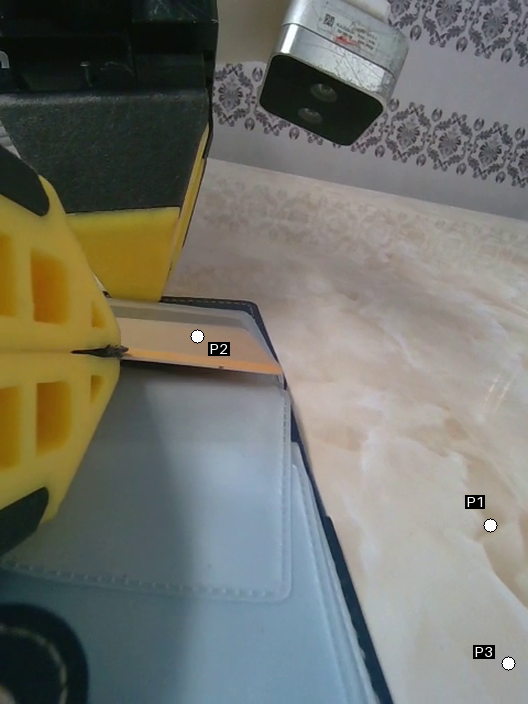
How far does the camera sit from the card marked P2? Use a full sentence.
From the lens, the card marked P2 is about 130 mm away.
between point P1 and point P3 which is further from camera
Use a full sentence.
Looking at point P1 and point P3, the one further back is point P1.
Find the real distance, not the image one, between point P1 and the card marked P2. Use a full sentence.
In the real scene, point P1 and the card marked P2 are separated by 91 mm, point to point.
